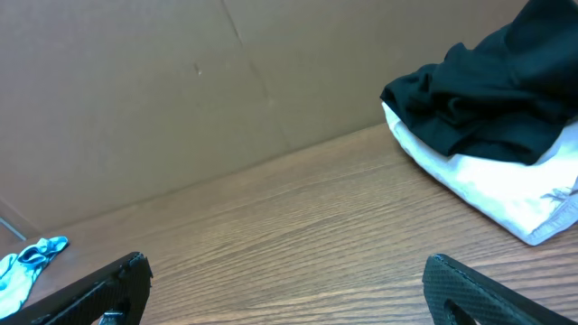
gripper line to the cloth at pixel (486, 104), vertical (wrist cam): Up 0.5 centimetres.
the cloth at pixel (486, 104) L/R: Right.
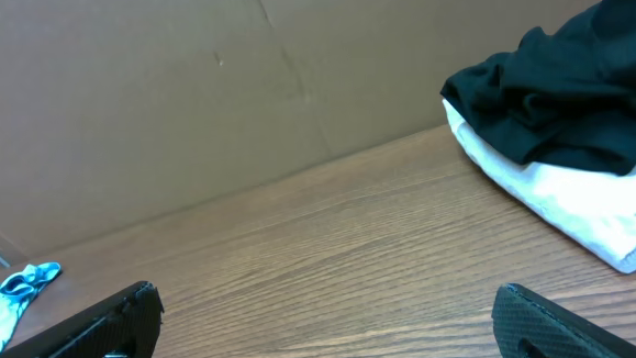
gripper line to the cloth at pixel (569, 101), vertical (wrist cam): Up 0.5 centimetres.
the cloth at pixel (569, 101) L/R: Right.
